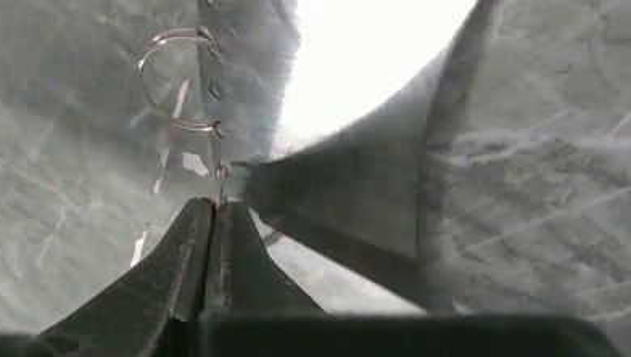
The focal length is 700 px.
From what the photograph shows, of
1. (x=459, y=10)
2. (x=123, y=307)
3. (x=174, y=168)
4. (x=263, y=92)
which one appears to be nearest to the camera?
(x=123, y=307)

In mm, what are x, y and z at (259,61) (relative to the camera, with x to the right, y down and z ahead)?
(-12, -24, 144)

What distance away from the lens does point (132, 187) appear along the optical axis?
0.635 ft

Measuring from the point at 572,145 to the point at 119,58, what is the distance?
109 millimetres

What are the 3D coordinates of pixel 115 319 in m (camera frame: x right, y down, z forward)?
(-0.024, 0.016, 0.081)

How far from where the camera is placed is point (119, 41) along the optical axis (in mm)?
168

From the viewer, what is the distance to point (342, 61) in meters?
0.132

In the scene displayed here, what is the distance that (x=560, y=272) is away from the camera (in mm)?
127

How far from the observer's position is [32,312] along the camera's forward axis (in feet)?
0.908

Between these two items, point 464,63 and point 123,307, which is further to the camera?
point 464,63

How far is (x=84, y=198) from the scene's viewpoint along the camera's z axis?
21.2 centimetres

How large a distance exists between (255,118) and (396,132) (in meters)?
0.035

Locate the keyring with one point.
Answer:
[144,73]

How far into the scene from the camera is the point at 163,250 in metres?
0.110

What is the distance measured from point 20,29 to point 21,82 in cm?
1.9

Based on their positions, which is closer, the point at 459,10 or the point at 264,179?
the point at 459,10

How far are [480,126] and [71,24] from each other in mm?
111

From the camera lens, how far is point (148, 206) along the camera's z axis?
0.633 ft
